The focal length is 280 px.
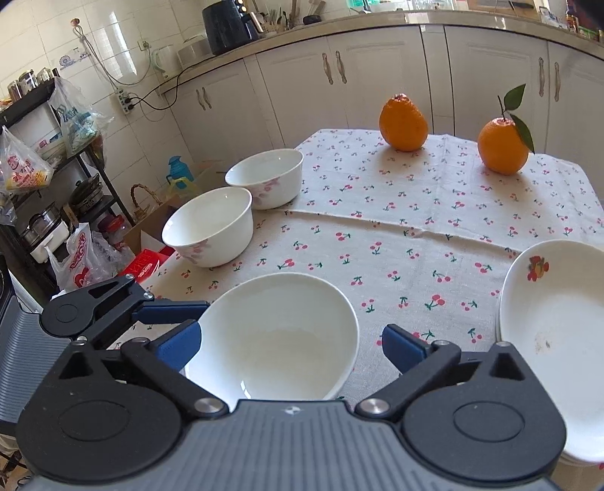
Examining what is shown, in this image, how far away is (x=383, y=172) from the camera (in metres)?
0.379

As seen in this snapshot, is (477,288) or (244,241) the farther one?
(244,241)

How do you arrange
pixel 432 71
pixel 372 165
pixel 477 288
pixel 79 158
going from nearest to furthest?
pixel 477 288 < pixel 372 165 < pixel 432 71 < pixel 79 158

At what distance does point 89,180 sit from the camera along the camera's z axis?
1171mm

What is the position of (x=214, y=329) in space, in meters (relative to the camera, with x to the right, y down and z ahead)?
(-0.048, 0.044, 0.168)

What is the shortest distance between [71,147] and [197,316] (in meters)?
1.286

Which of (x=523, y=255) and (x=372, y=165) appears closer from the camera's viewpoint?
(x=523, y=255)

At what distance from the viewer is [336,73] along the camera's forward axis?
940 millimetres

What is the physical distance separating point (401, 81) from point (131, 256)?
128.0 centimetres

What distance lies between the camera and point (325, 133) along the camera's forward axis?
0.543m

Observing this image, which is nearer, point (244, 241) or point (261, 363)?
point (261, 363)

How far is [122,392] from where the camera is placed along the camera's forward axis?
54 millimetres

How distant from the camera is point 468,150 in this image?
1.228 feet

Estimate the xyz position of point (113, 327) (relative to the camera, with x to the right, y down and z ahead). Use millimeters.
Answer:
(-115, 44, 152)

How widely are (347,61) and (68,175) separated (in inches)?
60.67

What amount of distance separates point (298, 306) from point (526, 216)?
0.292 meters

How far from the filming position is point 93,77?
1.077m

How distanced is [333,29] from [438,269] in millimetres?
1011

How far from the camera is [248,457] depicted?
0.040 m

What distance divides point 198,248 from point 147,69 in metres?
1.822

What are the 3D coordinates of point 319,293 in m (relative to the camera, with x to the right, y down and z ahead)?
(0.016, 0.020, 0.161)

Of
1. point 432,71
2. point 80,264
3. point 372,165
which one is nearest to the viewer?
point 372,165

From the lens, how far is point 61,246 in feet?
3.200
